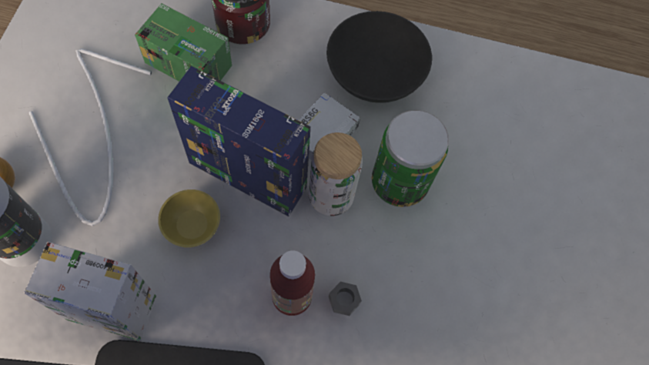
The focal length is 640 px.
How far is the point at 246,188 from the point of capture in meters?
0.911

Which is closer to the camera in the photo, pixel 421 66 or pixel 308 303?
pixel 308 303

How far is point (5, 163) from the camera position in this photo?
88.7cm

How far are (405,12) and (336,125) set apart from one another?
125.1 cm

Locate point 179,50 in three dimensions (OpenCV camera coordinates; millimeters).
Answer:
(-211, -193, 936)

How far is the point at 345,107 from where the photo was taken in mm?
966

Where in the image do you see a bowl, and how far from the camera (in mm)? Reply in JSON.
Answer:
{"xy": [189, 218], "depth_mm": 911}

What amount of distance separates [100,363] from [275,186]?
0.318 m

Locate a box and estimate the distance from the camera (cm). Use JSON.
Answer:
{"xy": [91, 291], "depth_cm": 71.1}

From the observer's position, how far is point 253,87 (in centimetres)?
100.6

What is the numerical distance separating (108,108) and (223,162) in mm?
238

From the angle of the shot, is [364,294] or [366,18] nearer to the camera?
[364,294]

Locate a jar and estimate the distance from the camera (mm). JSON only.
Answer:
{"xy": [409, 158], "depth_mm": 811}

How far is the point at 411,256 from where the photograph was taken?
2.985 feet

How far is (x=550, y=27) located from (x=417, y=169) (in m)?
1.494

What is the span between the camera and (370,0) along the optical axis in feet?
6.893

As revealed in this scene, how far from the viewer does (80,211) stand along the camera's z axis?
91.1cm

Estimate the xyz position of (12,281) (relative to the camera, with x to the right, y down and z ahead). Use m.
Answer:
(-0.422, 0.134, 0.867)

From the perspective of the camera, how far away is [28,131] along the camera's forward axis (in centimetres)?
95.6

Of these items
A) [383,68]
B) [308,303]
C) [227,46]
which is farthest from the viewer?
[383,68]
